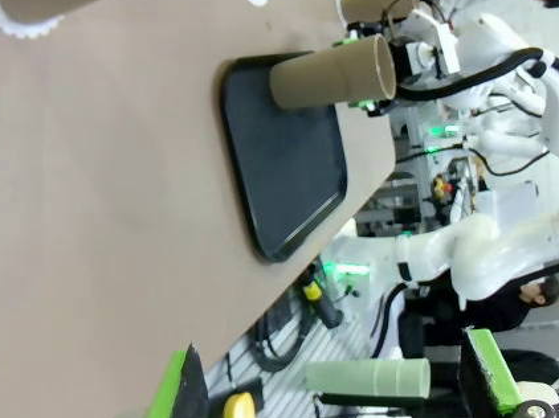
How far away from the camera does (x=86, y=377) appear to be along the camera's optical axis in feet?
1.145

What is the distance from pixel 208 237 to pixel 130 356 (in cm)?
15.9

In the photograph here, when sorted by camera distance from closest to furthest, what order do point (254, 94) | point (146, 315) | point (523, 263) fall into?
point (146, 315)
point (254, 94)
point (523, 263)

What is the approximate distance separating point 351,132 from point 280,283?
0.410 m

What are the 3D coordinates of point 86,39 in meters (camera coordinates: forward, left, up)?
(0.368, 0.164, 0.141)

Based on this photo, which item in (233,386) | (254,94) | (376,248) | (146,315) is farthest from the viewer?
(376,248)

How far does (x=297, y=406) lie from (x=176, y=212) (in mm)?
649

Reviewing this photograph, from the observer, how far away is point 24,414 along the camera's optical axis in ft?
0.956

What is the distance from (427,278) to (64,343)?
0.894 metres

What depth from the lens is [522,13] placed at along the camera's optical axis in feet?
14.007

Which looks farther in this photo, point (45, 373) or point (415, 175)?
point (415, 175)

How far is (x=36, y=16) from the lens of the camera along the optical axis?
0.300 meters

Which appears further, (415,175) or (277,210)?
(415,175)

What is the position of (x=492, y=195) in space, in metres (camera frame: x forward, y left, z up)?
(2.541, -1.196, 0.068)

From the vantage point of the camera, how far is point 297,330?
97.5 centimetres

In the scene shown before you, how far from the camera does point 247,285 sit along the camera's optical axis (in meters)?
0.563

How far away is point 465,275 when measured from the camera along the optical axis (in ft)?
3.198

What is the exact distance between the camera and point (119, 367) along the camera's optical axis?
38.1 cm

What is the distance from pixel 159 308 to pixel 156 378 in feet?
0.216

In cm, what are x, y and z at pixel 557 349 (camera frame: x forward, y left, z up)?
(360.0, -239.0, -126.9)

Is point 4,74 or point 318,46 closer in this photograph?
point 4,74

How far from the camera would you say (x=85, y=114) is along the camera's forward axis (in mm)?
368

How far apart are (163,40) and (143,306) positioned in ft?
0.849
